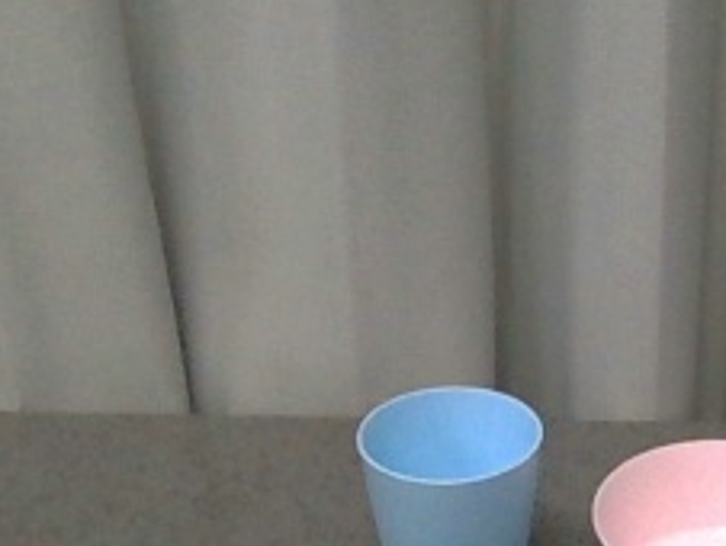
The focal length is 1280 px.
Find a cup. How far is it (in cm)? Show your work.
Location: (448, 454)
Opposite edges: (371, 504), (531, 504)
Size in pixels = 531 - 371 = 160 px
Real size ~ 6.5 cm
Distance = focal length * real size / size in pixels = 1280 * 6.5 / 160 = 52.0 cm
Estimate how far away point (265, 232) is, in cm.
66.6
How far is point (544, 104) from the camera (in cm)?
64.3
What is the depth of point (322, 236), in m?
0.659
